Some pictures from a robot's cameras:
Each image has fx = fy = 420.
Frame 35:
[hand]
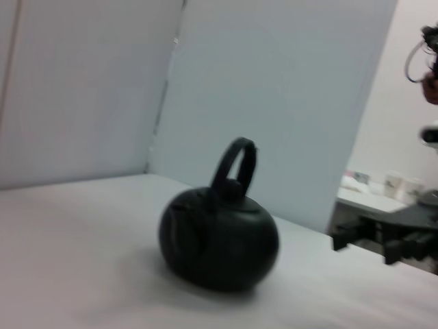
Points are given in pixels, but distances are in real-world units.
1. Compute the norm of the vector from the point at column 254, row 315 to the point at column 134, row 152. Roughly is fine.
Approx. 0.53 meters.
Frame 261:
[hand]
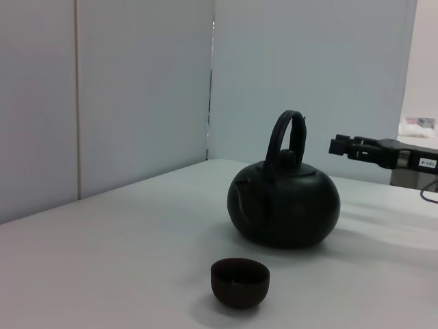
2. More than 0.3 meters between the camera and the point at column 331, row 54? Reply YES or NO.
YES.
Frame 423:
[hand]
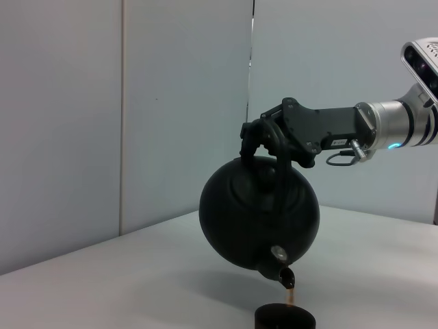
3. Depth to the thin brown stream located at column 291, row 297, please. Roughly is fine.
Approx. 0.43 meters.
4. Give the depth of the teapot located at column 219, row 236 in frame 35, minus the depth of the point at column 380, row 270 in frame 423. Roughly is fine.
-0.15 meters.
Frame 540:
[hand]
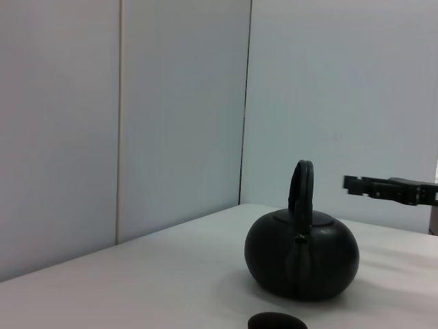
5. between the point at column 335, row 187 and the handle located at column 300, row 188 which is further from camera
The point at column 335, row 187.
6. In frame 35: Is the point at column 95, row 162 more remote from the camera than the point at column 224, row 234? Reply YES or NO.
YES.
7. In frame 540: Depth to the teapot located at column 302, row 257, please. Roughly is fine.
Approx. 0.45 meters.
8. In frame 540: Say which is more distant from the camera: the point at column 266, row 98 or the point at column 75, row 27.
The point at column 266, row 98.
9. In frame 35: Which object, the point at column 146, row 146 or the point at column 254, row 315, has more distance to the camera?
The point at column 146, row 146.
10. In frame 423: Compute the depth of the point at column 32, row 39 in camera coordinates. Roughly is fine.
Approx. 0.48 meters.
